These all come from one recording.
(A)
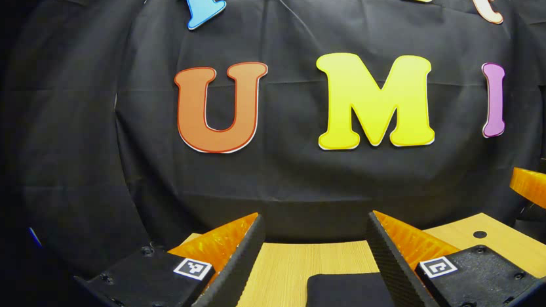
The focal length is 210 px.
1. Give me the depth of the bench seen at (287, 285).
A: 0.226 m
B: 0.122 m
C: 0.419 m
C
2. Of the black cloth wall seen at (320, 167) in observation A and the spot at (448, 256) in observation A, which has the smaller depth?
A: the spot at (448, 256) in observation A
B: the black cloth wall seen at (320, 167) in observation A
A
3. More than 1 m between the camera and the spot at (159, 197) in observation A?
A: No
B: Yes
A
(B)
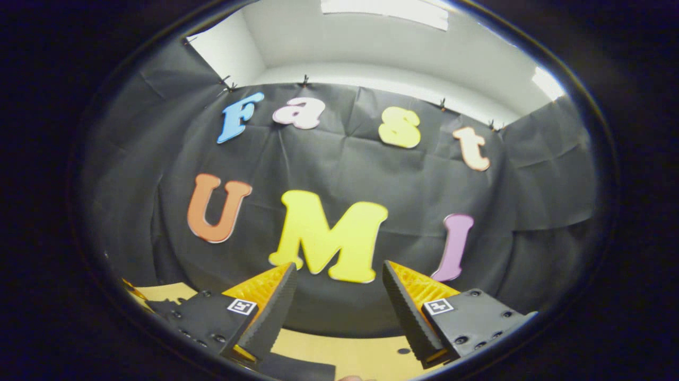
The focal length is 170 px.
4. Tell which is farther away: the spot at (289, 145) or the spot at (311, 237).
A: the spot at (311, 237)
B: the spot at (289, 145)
B
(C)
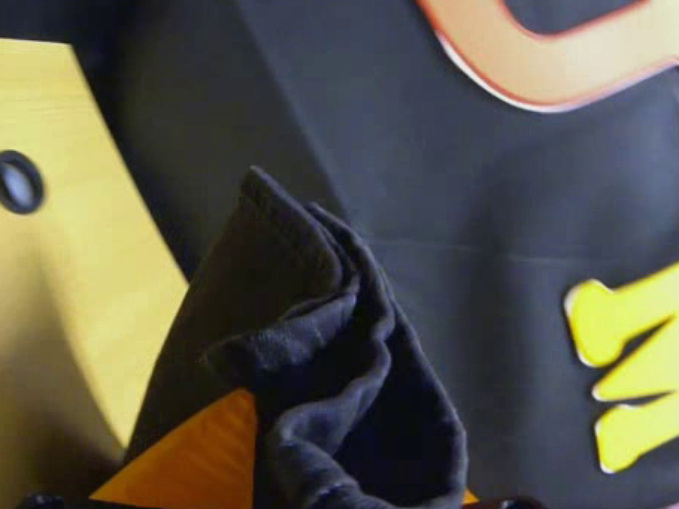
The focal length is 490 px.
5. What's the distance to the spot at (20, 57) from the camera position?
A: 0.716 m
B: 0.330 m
B
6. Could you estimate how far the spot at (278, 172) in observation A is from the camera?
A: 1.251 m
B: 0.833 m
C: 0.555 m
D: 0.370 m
C
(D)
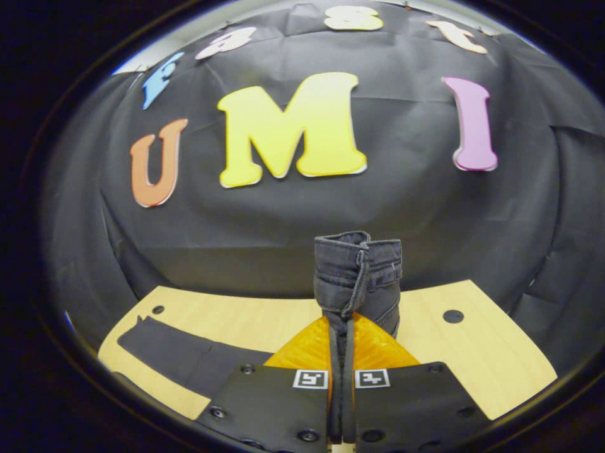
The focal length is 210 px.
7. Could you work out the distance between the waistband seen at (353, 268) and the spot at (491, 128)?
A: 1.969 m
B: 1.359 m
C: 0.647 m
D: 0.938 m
C
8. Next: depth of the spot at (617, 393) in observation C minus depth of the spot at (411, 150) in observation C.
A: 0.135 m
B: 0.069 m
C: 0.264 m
B
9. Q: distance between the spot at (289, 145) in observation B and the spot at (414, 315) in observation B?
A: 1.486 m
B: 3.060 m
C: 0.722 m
C
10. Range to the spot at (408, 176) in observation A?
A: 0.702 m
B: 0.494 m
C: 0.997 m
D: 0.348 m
B
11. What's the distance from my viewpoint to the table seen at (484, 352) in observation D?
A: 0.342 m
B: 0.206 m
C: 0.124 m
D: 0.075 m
B
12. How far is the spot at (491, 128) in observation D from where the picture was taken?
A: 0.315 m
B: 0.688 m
A
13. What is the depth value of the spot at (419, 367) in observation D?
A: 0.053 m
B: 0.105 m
A
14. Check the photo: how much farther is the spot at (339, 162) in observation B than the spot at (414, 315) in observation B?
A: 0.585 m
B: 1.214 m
A
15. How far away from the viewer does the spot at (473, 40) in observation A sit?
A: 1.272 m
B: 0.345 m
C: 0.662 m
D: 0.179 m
B
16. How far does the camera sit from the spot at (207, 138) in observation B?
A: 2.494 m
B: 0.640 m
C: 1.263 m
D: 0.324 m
B
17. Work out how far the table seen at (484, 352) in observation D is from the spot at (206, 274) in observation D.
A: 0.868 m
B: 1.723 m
A
